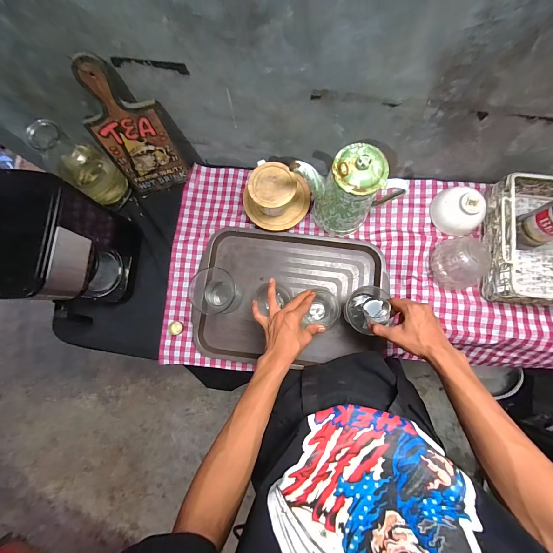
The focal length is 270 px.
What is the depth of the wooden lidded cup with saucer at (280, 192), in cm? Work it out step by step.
Edges: (275, 161), (275, 232)
Real size ≈ 15.8 cm
Size in pixels = 232 - 161 = 71 px
Distance from the camera = focal length * real size / size in pixels = 270 * 15.8 / 71 = 60.1 cm
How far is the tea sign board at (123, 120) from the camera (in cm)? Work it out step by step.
Edges: (75, 55), (179, 184)
Real size ≈ 33.3 cm
Size in pixels = sqrt((179 - 75)^2 + (184 - 55)^2) = 166 px
Distance from the camera = focal length * real size / size in pixels = 270 * 33.3 / 166 = 54.2 cm
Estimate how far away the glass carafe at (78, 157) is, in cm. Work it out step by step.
Edges: (26, 127), (128, 197)
Real size ≈ 26.6 cm
Size in pixels = sqrt((128 - 26)^2 + (197 - 127)^2) = 124 px
Distance from the camera = focal length * real size / size in pixels = 270 * 26.6 / 124 = 57.9 cm
